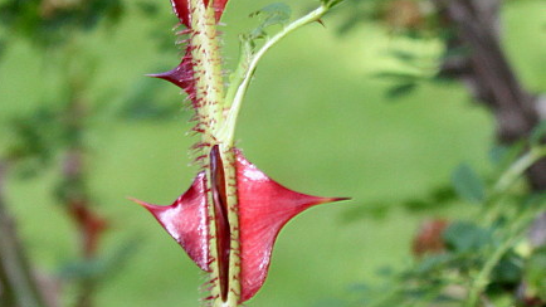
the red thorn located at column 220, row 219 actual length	0.8 in
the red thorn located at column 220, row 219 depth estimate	8.3 in
